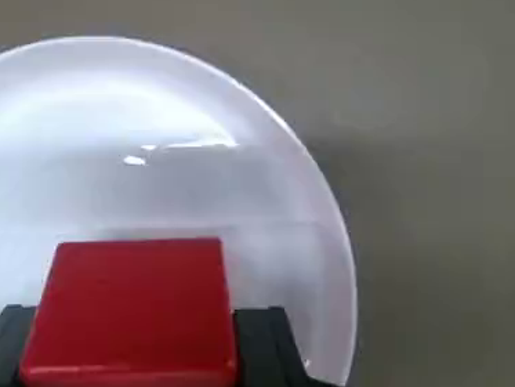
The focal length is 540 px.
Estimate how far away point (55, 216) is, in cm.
20.1
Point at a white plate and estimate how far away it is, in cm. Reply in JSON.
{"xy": [8, 170], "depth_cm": 20.3}
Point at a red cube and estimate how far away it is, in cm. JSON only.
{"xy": [133, 329], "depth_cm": 12.3}
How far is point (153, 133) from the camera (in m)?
0.195
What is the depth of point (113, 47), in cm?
18.8
